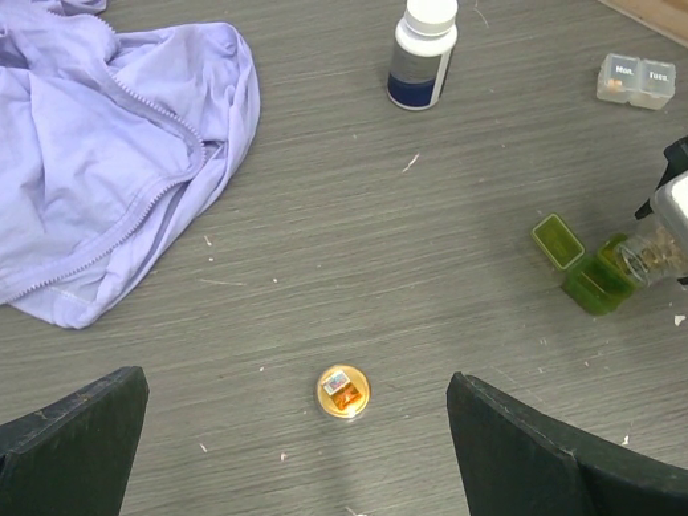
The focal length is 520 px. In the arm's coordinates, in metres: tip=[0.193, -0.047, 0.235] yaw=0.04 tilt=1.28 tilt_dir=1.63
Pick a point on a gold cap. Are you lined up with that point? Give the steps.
Gold cap: at (342, 391)
Where the gripper would land if it went straight down: (310, 471)
Gap right in the image ≈ 0.023 m
Gap up in the image ≈ 0.052 m
Image right, in the arm's axes = (cos(yaw), sin(yaw)) = (cos(0.04), sin(0.04)) = (0.999, 0.040)
Image up, in the arm's axes = (-sin(yaw), cos(yaw)) = (-0.040, 0.999)
Move = gap right × image right + gap up × image up = 0.023 × (0.999, 0.040) + 0.052 × (-0.040, 0.999) = (0.021, 0.053) m
Target = tip + move = (0.193, -0.047) + (0.021, 0.053) = (0.214, 0.006) m
Distance to move = √(0.021² + 0.053²) = 0.057 m
Lined up (within 0.02 m)? 0.057 ≥ 0.02, so no
